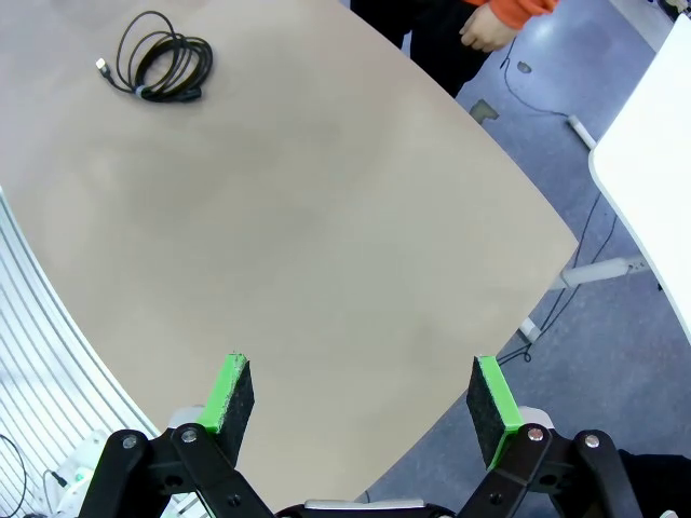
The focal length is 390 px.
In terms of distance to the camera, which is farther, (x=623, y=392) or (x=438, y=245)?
(x=623, y=392)

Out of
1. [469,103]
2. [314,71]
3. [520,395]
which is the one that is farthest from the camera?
[469,103]

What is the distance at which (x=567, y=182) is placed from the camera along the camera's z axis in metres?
1.578

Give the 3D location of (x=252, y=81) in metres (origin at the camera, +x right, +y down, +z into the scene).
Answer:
(-0.131, -0.260, 0.493)

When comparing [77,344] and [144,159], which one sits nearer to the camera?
[144,159]

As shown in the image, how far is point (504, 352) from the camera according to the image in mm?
1417

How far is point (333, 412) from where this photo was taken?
444 millimetres

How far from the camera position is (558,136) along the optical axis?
1614 millimetres

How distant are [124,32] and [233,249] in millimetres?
414

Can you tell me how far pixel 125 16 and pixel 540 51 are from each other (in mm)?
2005

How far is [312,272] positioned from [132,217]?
0.243 metres

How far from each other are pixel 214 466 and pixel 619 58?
9.357 feet

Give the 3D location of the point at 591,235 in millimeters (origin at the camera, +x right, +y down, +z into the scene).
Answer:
(1127, -146, 1555)

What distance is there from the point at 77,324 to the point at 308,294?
304 mm

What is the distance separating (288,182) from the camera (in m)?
0.478

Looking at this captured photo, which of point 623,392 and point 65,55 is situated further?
point 623,392

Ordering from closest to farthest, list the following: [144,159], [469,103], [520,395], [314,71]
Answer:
[144,159] < [314,71] < [520,395] < [469,103]

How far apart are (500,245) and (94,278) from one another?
1.763 feet

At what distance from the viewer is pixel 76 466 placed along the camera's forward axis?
0.488 meters

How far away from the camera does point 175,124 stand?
1.541 ft

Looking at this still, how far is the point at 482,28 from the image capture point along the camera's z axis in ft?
1.987

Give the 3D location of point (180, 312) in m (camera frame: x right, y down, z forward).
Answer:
(-0.197, 0.054, 0.437)

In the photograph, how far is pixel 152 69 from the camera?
477mm
